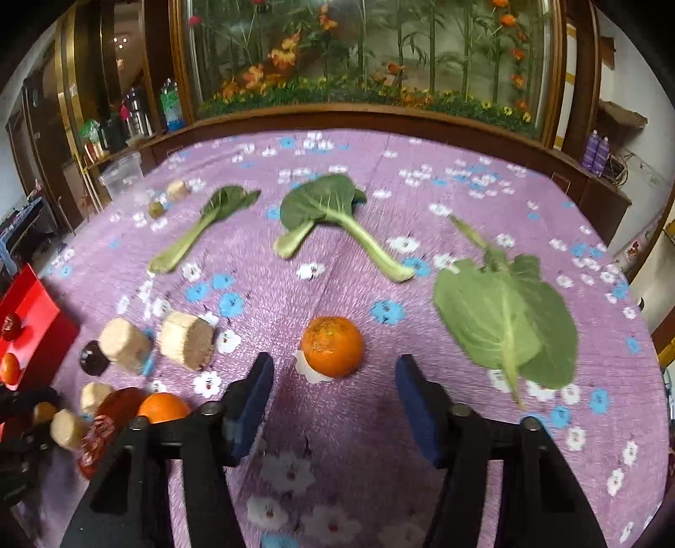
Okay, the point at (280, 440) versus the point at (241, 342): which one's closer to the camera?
the point at (280, 440)
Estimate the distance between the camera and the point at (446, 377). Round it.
5 in
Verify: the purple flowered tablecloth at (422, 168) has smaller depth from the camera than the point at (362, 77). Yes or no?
yes
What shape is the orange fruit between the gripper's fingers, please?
Round, like a ball
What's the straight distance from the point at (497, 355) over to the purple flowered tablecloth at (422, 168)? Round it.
12 in
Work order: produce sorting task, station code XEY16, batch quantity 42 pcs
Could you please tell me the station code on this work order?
The station code is XEY16.
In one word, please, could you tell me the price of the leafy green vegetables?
Unknown
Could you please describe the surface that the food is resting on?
Most of the food is on a table covered with a purple cloth patterned with white and blue flowers.
